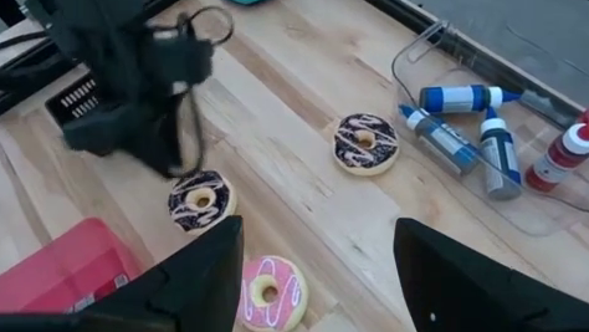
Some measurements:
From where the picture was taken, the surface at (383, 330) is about 427 mm away.
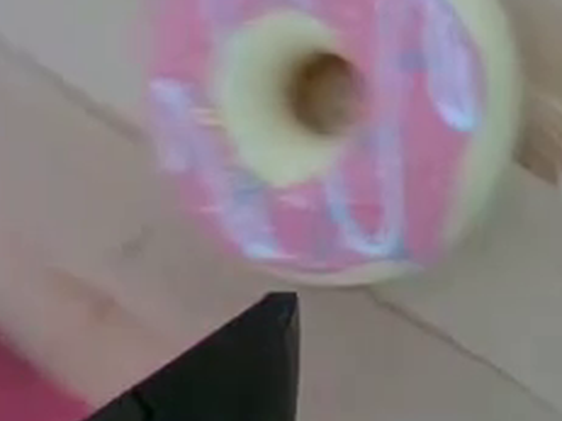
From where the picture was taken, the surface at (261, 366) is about 84 mm away.
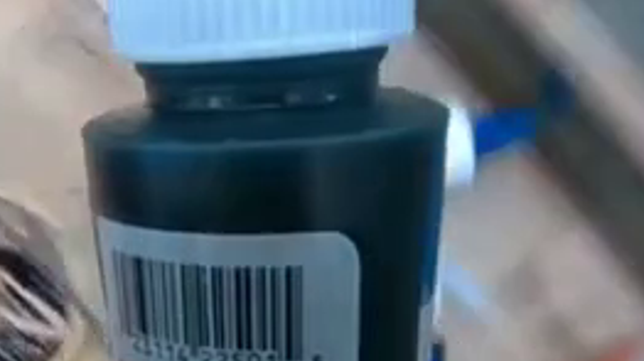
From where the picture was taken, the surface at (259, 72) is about 68 mm away.
